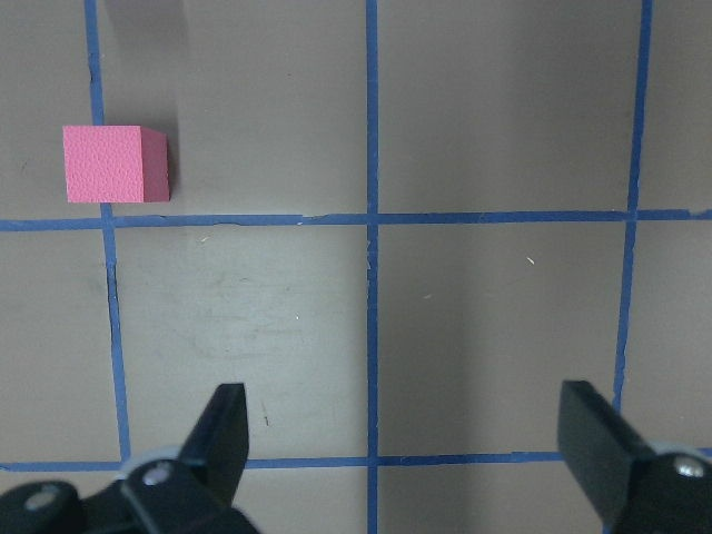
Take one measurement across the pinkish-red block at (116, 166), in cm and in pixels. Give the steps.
Real span ≈ 5.8 cm
Edges: (116, 126), (116, 201)
Span in pixels = 201 − 126 = 75 px
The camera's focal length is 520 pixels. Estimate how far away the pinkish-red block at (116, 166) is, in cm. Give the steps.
Depth = focal length × real span / span in pixels = 520 × 5.8 / 75 = 40.2 cm
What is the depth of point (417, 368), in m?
0.500
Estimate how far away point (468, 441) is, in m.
0.513
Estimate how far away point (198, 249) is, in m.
0.476
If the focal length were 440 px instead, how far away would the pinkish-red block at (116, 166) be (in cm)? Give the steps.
Depth = focal length × real span / span in pixels = 440 × 5.8 / 75 = 34.0 cm
